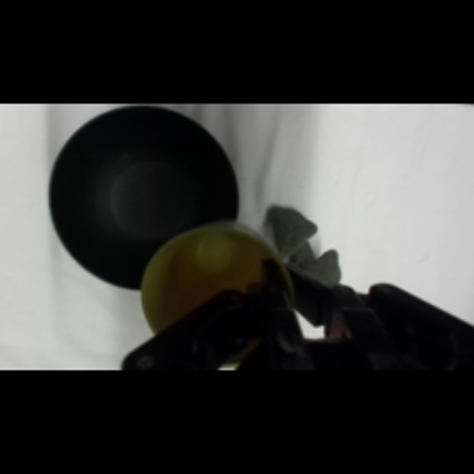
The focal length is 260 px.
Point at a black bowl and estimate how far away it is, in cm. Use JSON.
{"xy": [132, 180], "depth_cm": 29.2}
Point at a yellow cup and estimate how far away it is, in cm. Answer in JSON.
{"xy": [197, 265], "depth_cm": 19.0}
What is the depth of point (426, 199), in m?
0.416
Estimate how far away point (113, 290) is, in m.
0.306
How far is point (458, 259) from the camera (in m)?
0.456
